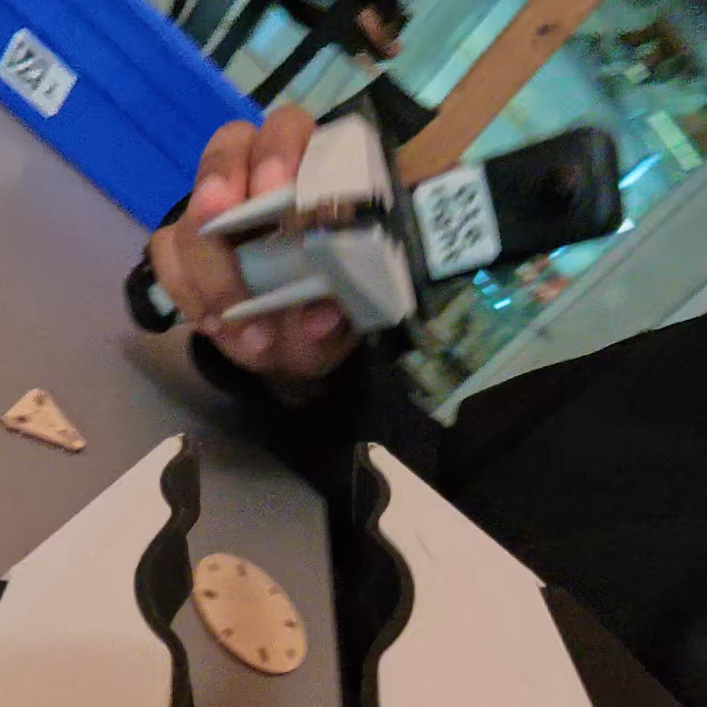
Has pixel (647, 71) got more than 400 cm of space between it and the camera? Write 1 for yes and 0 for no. 1
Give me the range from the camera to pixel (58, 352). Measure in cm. 28.4
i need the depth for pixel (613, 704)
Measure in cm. 7.2
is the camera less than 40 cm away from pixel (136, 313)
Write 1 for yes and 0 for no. 1
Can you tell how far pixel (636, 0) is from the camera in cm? 501.9
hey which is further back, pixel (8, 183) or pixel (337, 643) pixel (8, 183)
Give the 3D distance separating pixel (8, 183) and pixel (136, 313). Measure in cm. 15.6
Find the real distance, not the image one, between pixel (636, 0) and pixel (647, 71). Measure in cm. 47.7
